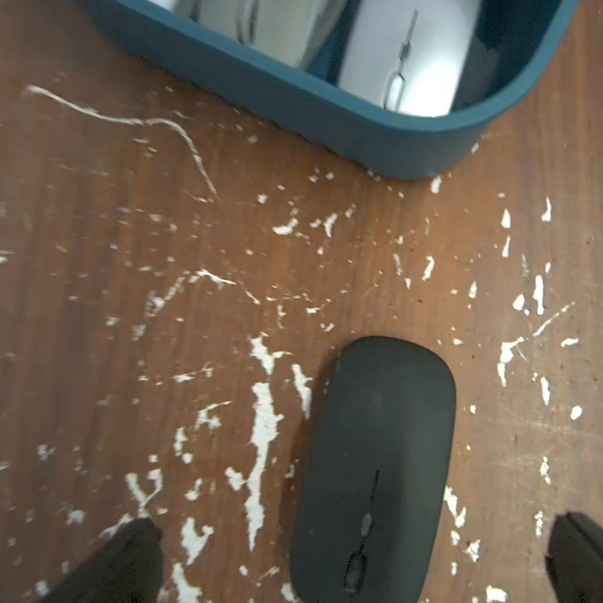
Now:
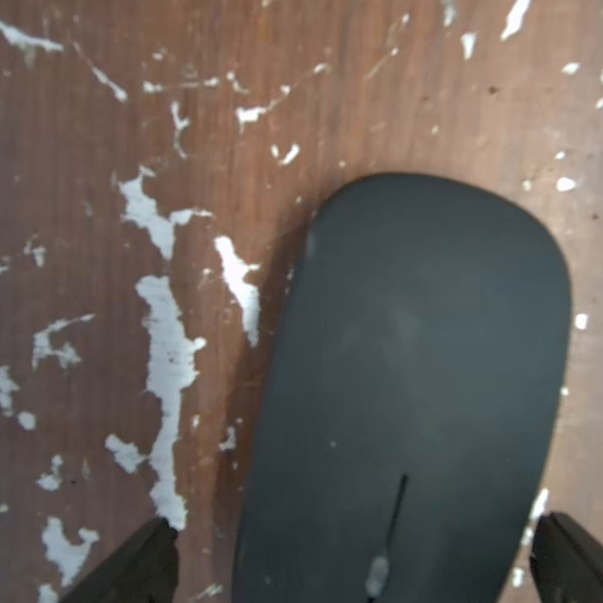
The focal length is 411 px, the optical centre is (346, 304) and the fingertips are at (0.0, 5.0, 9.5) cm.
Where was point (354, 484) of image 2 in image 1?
[354, 475]
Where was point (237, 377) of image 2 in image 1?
[298, 436]
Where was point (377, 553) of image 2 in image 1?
[366, 512]
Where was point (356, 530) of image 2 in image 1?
[355, 499]
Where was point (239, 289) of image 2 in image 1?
[301, 389]
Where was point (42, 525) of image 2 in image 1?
[183, 523]
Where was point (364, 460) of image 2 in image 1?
[359, 462]
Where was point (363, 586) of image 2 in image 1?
[359, 532]
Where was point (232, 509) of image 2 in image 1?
[289, 515]
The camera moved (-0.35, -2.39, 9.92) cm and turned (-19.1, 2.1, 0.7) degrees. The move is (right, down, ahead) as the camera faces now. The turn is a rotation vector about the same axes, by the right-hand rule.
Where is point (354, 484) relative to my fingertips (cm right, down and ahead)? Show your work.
Match in image 1: (354, 475)
Lens distortion: small
With the camera's turn undone = (354, 475) rotated by (19.1, -2.1, -0.7) degrees = (340, 329)
Disparity in y = 329 - 484 = -155 px
Pixels from centre = 329 - 304 = 25 px
Depth = (focal length × move down - pixels from centre × move ahead) / disparity = (411 × (-2.39) - 25 × 9.92) / (-155) = (-982.29 - 248) / (-155) = -1230.29 / (-155) = 7.9 cm
Right of the camera ≈ 0.2 cm
Down from the camera ≈ 3.3 cm
From the fingertips = (right, down, depth) - fingertips = (0.2, 3.3, 7.9) - (0.0, 5.0, 9.5) = (0.2, -1.7, -1.6) cm
Between the fingers? no
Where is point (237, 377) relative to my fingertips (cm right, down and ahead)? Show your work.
Match in image 1: (298, 436)
Lens distortion: small, but non-square pixels can throw off triangulation
Depth ≈ 9.7 cm
Right of the camera = (x - centre x) × depth / focal length = (237 - 346) × 9.7 / 411 = -2.6 cm
Down from the camera = (y - centre y) × depth / focal length = (377 - 304) × 9.7 / 411 = 1.7 cm
From the fingertips = (right, down, depth) - fingertips = (-2.6, 1.7, 9.7) - (0.0, 5.0, 9.5) = (-2.6, -3.3, 0.2) cm
Between the fingers? no
